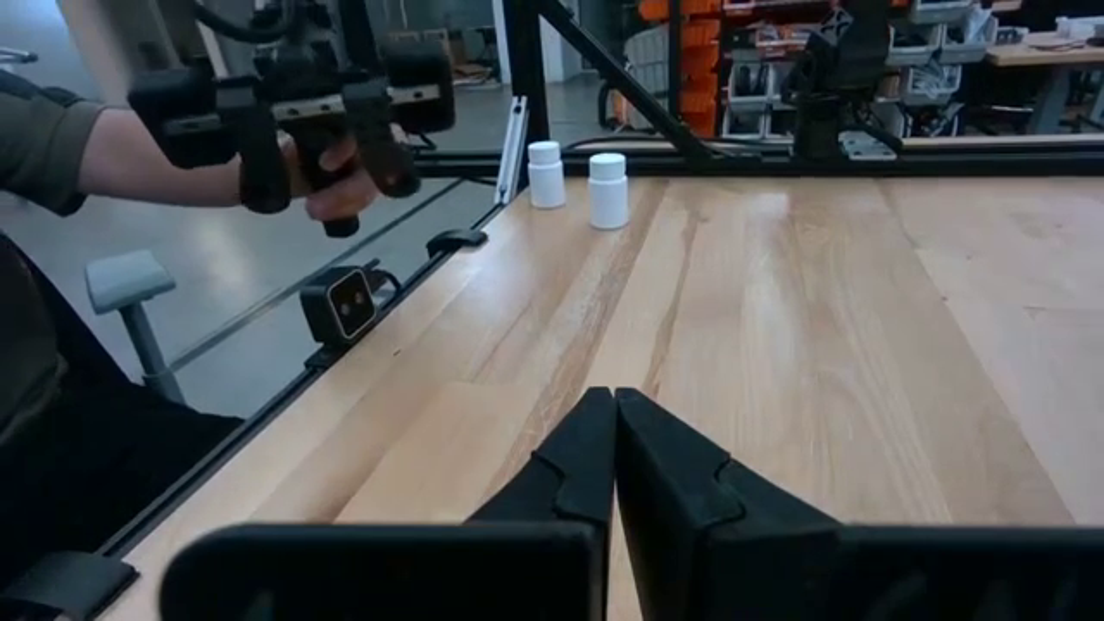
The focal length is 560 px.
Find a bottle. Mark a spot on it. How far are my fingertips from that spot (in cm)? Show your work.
Where the fingertips would meet: at (607, 408), depth ≈ 10.9 cm
Bottle: at (545, 166), depth ≈ 63.7 cm
Ahead = object depth - fingertip depth = 63.7 - 10.9 = 52.8 cm
Right of the fingertips ≈ -1.9 cm
Down from the fingertips ≈ -18.7 cm
Total distance = √(ahead² + right² + down²) = √(52.8² + (-1.9)² + (-18.7)²) = 56.0 cm
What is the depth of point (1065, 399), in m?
0.305
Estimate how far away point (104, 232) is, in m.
3.294
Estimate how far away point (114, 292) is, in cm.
67.9
